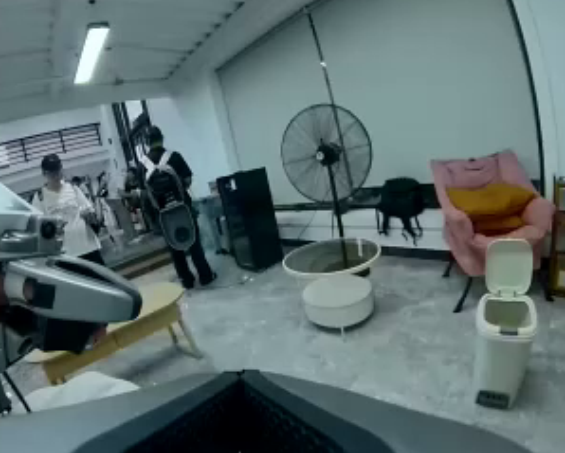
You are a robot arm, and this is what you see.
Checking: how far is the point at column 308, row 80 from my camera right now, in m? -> Roughly 2.91 m.
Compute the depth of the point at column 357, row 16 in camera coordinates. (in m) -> Maybe 2.31 m.
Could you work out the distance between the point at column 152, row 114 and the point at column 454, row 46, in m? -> That's roughly 5.17 m.
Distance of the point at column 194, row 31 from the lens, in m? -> The depth is 2.99 m.
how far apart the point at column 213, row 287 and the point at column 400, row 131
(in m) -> About 2.35 m, straight-line.
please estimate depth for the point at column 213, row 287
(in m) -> I'd say 2.82 m.
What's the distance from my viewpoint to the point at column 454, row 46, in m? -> Roughly 1.90 m from the viewpoint.
